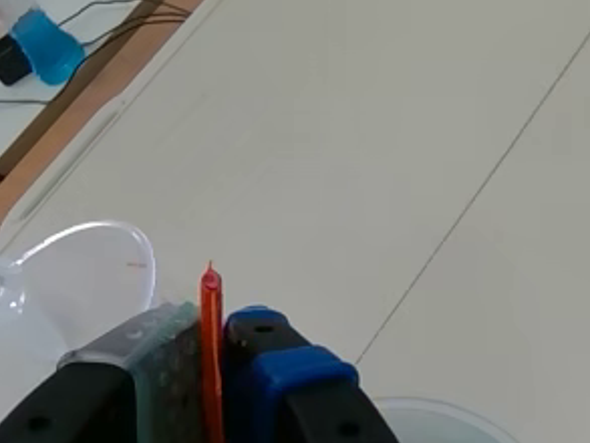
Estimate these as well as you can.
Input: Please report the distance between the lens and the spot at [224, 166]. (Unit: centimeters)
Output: 44 cm
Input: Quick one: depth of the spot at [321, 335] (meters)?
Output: 0.34 m
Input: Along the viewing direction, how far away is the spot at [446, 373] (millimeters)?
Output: 302 mm
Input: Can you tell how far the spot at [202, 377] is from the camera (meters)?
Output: 0.12 m
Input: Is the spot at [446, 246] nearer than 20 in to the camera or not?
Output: Yes
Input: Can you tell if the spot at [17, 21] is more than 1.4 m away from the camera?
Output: No
